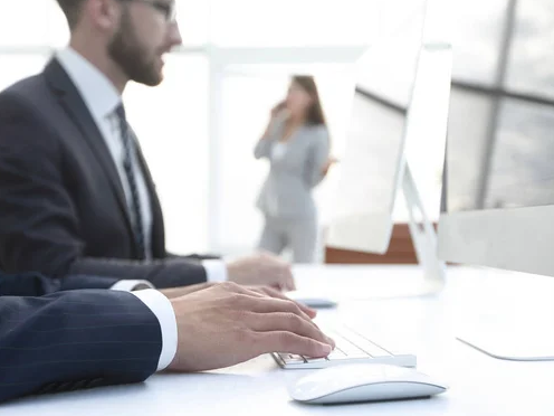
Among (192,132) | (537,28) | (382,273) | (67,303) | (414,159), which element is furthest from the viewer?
(192,132)

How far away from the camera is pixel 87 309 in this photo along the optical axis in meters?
0.57

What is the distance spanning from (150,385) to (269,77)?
500 cm

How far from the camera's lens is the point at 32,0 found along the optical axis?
546 centimetres

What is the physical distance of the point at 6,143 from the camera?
1313 millimetres

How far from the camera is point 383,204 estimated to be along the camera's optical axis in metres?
1.25

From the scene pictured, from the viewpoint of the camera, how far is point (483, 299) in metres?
1.21

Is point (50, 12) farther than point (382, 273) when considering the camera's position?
Yes

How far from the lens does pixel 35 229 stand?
1263 millimetres

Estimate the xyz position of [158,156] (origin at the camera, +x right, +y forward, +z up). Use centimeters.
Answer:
(-93, 538, 41)

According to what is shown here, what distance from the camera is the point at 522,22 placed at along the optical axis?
743 millimetres

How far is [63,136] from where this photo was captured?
4.55 ft

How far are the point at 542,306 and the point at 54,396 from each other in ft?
2.64

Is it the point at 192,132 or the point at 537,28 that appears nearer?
the point at 537,28

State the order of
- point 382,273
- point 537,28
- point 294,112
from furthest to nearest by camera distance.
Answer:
point 294,112 → point 382,273 → point 537,28

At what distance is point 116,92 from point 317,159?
7.65 feet

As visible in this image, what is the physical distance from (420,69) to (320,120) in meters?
2.72

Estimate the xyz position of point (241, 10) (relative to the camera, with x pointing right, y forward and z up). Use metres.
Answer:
(-0.27, 5.35, 1.54)

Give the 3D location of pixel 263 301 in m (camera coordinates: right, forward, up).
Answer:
(-0.01, 0.67, -0.09)

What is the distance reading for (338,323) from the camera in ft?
2.84

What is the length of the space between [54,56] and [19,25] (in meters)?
4.25

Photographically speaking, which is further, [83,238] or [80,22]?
[80,22]

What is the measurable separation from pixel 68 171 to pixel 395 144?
0.66m
